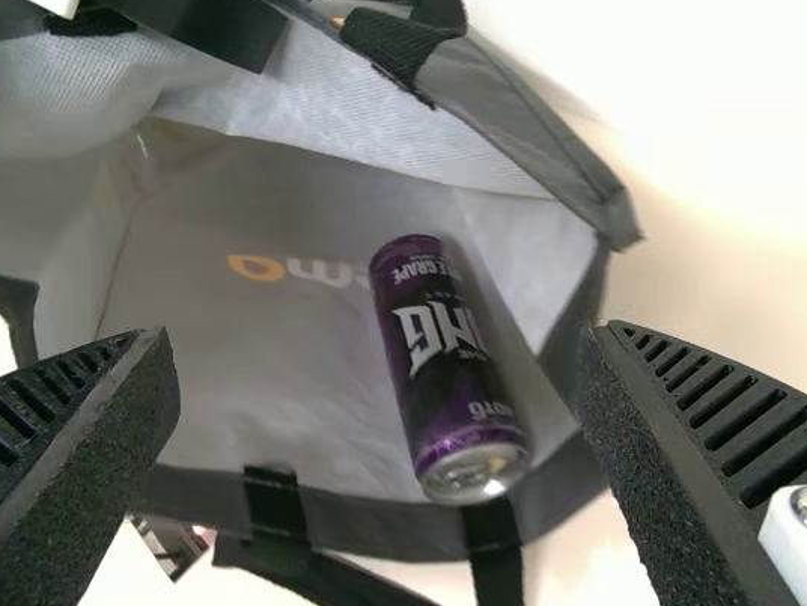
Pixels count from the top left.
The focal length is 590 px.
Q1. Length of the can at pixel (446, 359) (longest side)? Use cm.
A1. 16.0 cm

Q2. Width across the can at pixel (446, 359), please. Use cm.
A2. 5.2 cm

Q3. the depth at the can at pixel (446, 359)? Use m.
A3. 0.299 m

